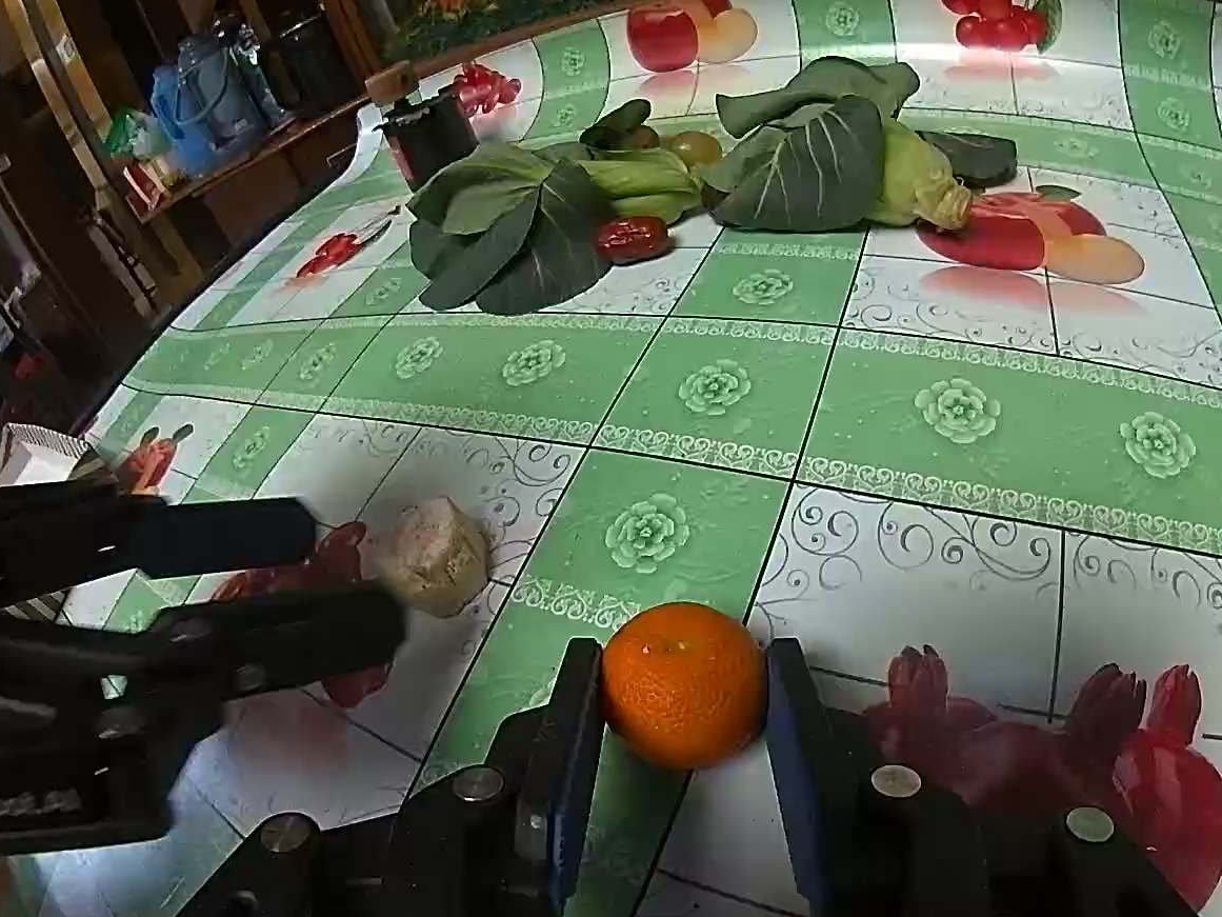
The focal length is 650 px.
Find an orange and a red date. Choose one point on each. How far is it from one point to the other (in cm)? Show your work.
Orange: pixel (680, 671), depth ≈ 10.7 cm
Red date: pixel (627, 239), depth ≈ 23.7 cm
Difference in the image plane ≈ 13.0 cm
Depth difference = 23.7 - 10.7 = 13.0 cm
Straight-line distance = sqrt(difference in the image plane^2 + depth difference^2) = sqrt(13.0^2 + 13.0^2) = 18.4 cm
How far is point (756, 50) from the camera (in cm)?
33.2
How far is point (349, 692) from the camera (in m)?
0.149
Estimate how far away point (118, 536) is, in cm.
11.8
